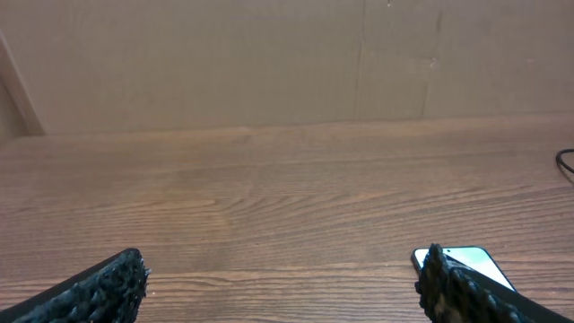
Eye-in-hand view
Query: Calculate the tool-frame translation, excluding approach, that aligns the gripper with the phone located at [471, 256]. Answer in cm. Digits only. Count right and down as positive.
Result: (18.6, 14.0)
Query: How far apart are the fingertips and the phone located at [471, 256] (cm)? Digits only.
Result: 27.7
